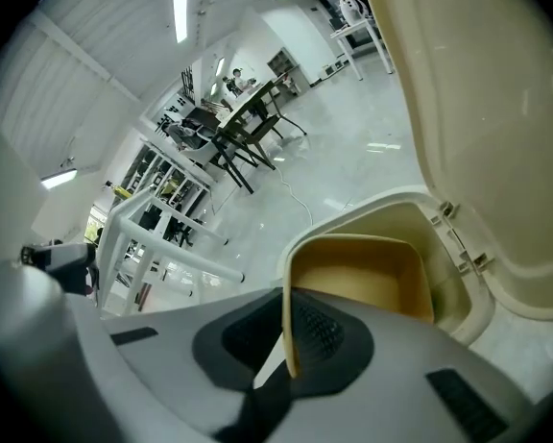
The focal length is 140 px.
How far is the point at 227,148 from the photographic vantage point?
1.22 meters

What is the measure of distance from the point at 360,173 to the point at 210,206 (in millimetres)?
2339

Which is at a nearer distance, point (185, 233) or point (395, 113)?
point (395, 113)

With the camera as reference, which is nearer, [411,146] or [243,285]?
[411,146]

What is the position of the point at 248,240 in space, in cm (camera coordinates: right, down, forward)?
(-21.4, 14.5, 108.3)

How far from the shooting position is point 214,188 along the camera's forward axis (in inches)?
116.78

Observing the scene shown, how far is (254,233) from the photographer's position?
1072 millimetres

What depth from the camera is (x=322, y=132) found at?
4.025 feet

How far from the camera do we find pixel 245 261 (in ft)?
3.21

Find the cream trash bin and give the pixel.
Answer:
[356,211]

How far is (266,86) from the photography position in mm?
989

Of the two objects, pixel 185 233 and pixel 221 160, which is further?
pixel 185 233

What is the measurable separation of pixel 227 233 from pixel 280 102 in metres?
4.41

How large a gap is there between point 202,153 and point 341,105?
1602 millimetres

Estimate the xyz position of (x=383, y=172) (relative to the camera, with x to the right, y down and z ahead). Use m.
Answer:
(0.539, -0.247, 0.599)

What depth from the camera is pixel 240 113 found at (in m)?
1.04

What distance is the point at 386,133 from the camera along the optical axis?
0.69 m

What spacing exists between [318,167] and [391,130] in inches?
22.29
